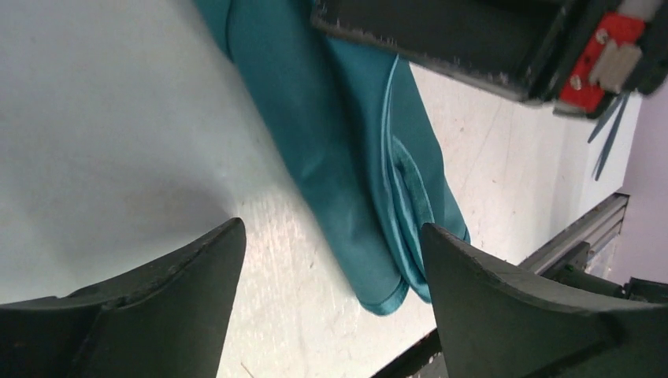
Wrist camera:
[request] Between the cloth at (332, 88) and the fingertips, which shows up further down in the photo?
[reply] the fingertips
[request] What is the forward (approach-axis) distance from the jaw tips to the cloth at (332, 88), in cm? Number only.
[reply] 4.4
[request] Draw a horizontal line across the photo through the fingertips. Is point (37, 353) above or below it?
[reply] below
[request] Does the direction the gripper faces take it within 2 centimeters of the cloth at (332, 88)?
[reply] no
